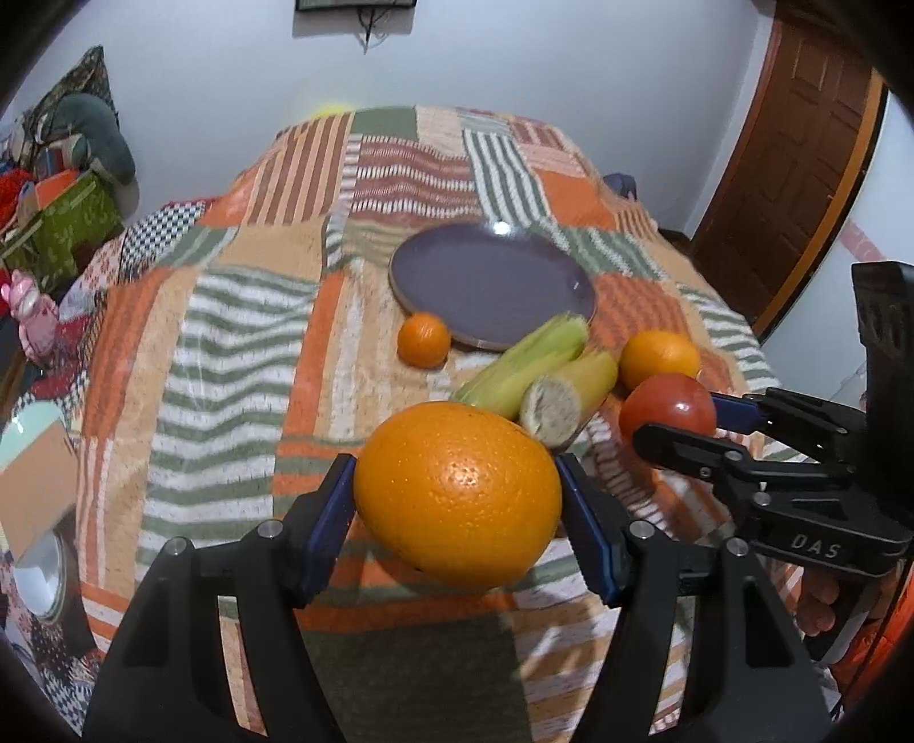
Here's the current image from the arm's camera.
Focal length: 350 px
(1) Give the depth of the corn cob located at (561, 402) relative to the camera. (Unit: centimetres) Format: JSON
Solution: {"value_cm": 16.5}
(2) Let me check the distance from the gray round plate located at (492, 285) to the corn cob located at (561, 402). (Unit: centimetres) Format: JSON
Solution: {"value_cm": 18.3}
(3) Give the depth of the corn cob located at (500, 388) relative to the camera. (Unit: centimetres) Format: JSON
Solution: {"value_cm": 19.8}
